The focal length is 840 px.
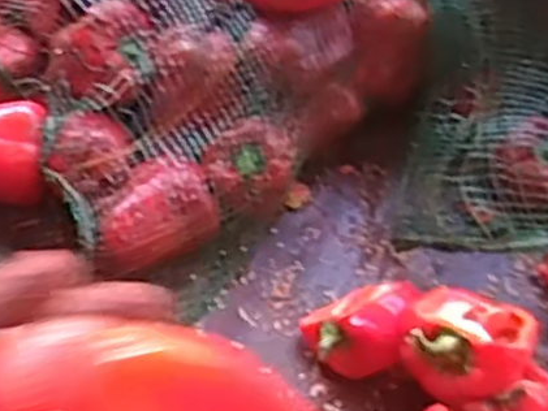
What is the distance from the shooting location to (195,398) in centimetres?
19.3

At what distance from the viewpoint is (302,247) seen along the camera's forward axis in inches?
34.95

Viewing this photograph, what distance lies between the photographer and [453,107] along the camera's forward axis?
2.886 ft

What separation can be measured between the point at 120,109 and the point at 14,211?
169 millimetres

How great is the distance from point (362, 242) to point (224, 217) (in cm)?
15.6

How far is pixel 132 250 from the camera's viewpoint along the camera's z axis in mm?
784

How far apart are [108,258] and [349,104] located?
29.6 centimetres

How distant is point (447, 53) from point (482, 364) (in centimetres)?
30.6

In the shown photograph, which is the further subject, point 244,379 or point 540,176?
point 540,176

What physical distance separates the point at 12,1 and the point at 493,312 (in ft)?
1.86

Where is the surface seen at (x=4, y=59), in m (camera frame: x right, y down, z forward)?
(-0.287, -0.156, 0.857)

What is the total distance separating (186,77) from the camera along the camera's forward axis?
807mm

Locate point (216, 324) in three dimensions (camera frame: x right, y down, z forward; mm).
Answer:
(-58, 114, 829)

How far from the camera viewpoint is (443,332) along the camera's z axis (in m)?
0.75

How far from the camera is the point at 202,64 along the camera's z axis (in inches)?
31.78

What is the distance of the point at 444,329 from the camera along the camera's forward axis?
751 millimetres

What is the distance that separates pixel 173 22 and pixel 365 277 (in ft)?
1.05

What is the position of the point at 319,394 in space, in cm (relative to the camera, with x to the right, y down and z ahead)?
(3.6, 17.1, 81.1)

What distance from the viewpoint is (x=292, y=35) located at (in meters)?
0.83
